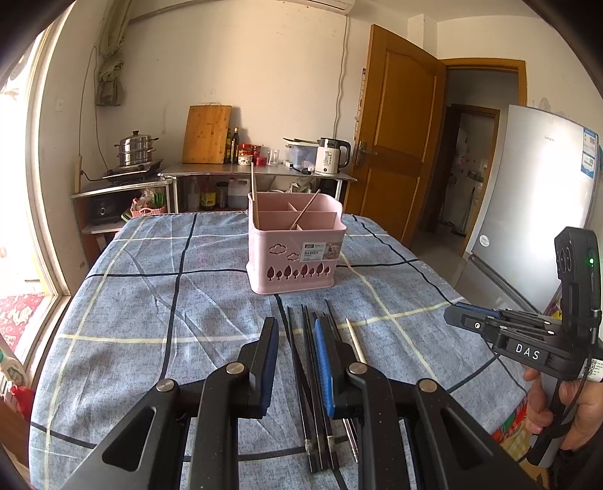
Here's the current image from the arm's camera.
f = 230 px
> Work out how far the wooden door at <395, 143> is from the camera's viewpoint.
1.44 meters
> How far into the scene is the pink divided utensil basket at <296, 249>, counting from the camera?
0.35 meters
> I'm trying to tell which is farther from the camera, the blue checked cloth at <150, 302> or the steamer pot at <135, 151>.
the steamer pot
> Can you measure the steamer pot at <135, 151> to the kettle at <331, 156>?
1.22 meters
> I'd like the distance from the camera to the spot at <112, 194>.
1.08 meters
